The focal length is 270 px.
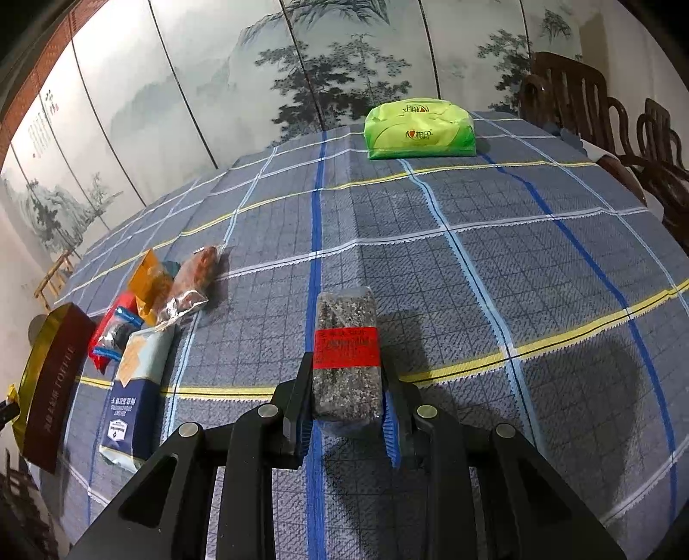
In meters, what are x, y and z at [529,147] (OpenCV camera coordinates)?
(0.262, -0.206, 0.267)

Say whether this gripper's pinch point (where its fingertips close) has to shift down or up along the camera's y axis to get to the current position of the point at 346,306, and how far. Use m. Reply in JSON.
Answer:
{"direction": "up", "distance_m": 0.030}

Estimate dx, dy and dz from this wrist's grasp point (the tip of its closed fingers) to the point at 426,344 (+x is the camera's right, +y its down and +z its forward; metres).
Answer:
(0.041, -0.009, 0.003)

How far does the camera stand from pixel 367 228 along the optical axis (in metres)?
0.210

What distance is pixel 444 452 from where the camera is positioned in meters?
0.056

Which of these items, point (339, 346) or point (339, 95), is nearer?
point (339, 346)

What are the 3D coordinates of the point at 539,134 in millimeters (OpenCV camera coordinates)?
(329, -267, 299)

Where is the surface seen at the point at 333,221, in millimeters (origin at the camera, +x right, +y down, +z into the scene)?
(-10, -62, 229)

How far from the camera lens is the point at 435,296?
0.152 m

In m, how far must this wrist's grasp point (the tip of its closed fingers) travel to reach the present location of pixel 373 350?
0.034

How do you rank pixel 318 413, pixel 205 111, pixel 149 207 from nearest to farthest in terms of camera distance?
pixel 318 413, pixel 149 207, pixel 205 111

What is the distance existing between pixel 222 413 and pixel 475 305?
16.0cm

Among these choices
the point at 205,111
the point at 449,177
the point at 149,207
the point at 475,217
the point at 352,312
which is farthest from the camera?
the point at 205,111

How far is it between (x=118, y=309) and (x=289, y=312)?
0.677 feet

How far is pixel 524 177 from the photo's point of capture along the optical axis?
8.54 inches

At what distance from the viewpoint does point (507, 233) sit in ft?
0.558

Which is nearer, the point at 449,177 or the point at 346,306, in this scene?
the point at 346,306

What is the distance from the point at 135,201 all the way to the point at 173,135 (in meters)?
0.466

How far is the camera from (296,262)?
0.666ft

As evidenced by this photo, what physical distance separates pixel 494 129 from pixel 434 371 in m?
0.423

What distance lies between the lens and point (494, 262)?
0.156 metres

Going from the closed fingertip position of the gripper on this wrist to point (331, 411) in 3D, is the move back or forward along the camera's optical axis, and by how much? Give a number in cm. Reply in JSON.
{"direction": "back", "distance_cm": 4.3}

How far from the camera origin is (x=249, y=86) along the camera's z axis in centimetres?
72.1

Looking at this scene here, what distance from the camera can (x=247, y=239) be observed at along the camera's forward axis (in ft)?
0.812

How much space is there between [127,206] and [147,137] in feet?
1.454

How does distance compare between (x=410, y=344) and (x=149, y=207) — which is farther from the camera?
(x=149, y=207)

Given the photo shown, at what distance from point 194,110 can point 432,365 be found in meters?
1.191
